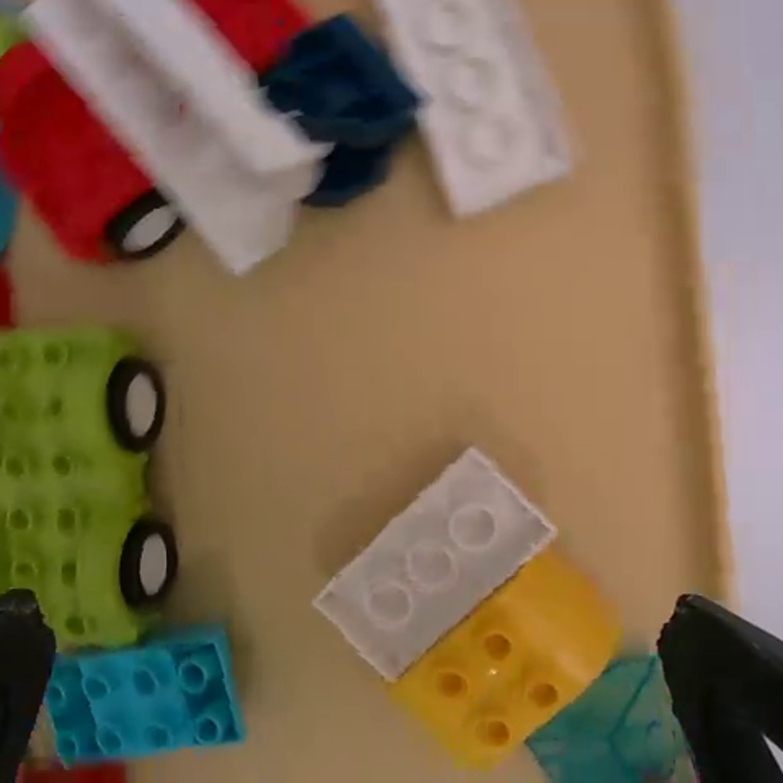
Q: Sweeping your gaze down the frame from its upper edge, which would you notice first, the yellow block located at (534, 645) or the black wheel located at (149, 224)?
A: The black wheel
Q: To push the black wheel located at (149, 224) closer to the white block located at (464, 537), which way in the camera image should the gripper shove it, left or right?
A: Right
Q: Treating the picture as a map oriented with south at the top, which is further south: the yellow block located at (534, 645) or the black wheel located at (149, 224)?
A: The black wheel
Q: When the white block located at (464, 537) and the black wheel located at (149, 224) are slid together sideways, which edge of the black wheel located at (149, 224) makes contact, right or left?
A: Right
